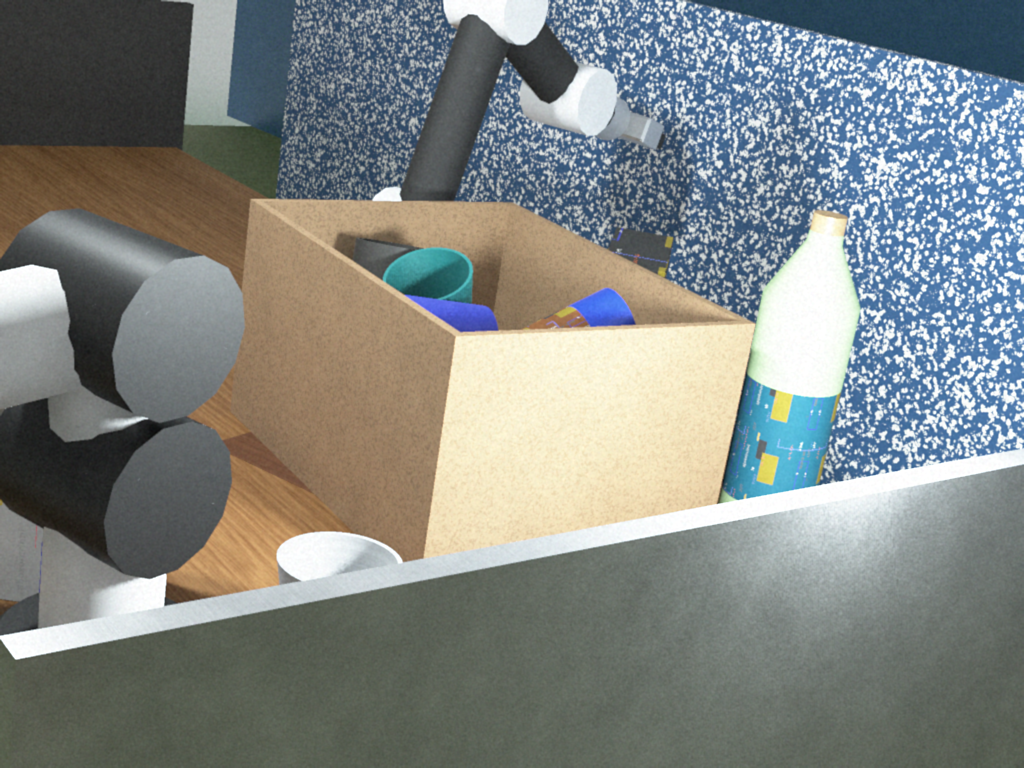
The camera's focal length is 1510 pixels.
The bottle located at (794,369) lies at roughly 1.34 meters from the camera.
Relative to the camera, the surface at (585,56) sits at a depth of 2.09 meters.
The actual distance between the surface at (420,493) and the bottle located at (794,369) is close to 0.37 meters.
